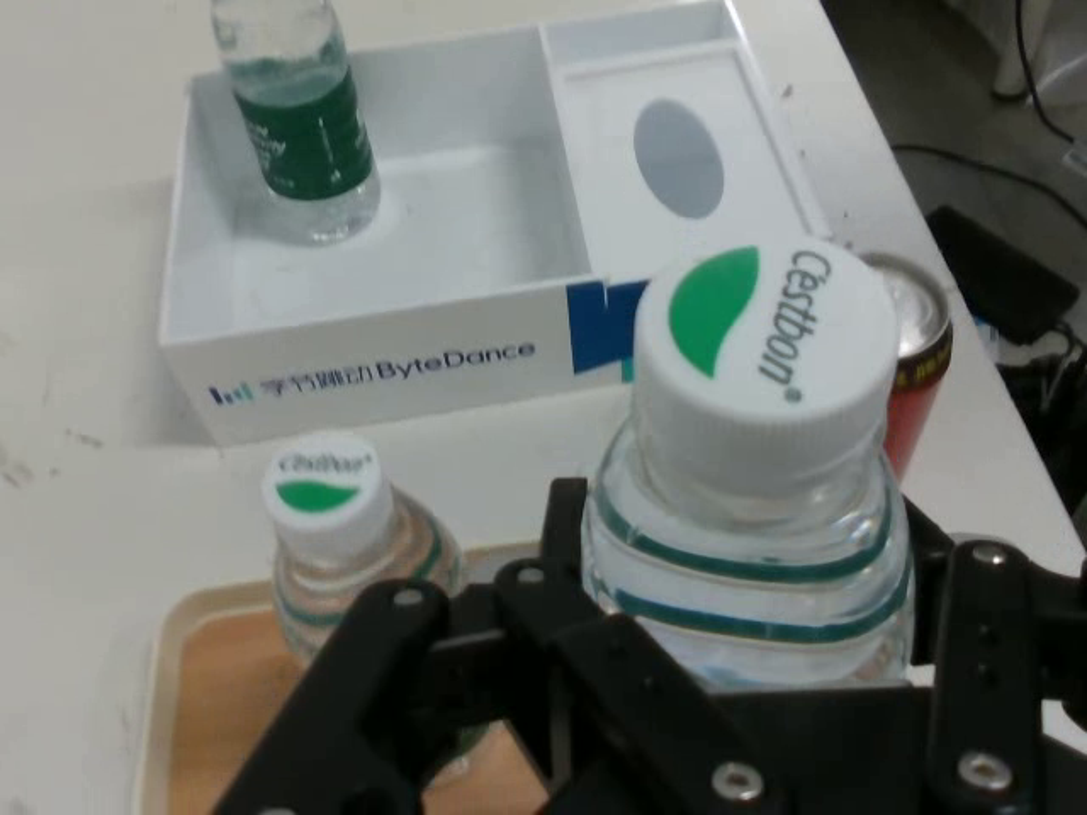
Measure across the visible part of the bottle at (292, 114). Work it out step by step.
Real span: about 5.7 cm
Edge pixels: (247, 129), (356, 95)
Span in the image = sqrt((356 - 247)^2 + (129 - 95)^2) = 114 px
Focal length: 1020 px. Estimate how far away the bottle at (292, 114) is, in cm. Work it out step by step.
Distance = focal length * real span / span in the image = 1020 * 5.7 / 114 = 51.0 cm
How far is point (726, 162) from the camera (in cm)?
50.2
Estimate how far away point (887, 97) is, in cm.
146.5
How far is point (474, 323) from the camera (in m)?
0.46
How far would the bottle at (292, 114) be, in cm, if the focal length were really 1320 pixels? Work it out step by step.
Distance = focal length * real span / span in the image = 1320 * 5.7 / 114 = 66.0 cm
